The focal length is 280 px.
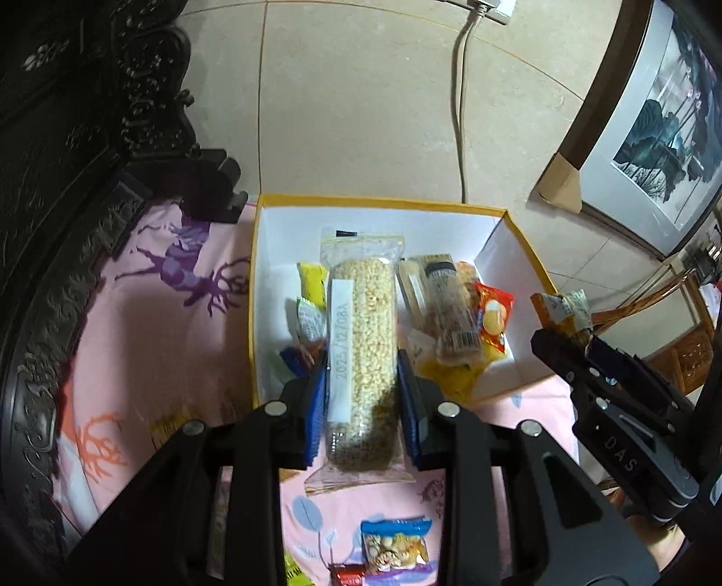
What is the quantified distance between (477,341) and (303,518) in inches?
10.59

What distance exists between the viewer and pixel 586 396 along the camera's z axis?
96mm

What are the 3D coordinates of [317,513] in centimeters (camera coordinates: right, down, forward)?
(-4.2, 22.3, 20.3)

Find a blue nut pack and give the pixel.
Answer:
[395,546]

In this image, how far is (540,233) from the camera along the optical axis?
496 mm

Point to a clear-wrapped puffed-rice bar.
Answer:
(363, 343)

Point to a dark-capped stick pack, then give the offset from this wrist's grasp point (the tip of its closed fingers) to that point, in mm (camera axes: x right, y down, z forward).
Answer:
[445,302], offset (104, -16, 198)

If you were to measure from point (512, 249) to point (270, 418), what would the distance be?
367mm

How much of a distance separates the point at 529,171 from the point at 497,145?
0.09 m

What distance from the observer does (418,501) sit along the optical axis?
0.22 m

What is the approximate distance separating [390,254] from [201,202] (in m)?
0.35

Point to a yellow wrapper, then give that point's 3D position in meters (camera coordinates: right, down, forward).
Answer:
[311,282], at (-0.061, -0.006, 0.340)

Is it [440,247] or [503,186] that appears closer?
[440,247]

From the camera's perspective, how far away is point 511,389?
0.31 m

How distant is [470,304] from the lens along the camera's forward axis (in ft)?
1.09

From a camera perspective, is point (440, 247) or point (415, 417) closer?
point (415, 417)

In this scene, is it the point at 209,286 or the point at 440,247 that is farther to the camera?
the point at 440,247

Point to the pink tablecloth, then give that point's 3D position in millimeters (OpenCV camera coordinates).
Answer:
(180, 325), at (-220, 46, 285)

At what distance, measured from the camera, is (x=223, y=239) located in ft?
1.22

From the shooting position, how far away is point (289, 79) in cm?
28.5

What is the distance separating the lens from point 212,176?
1.041 feet

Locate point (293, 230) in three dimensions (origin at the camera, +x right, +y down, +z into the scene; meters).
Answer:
(-0.079, -0.067, 0.317)

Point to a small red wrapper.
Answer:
[347, 575]
